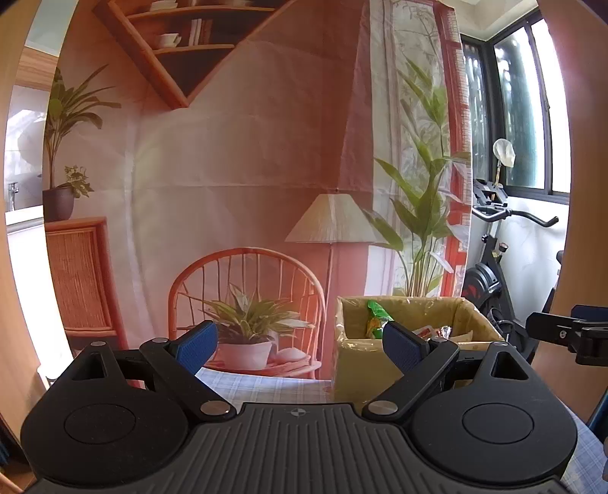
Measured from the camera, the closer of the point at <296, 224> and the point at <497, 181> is the point at <296, 224>.
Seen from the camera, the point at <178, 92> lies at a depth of 20 in.
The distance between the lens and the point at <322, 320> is 29 in.
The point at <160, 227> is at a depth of 23 in.
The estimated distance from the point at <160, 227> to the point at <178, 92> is 12 in.
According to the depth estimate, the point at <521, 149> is 54 in from the camera.
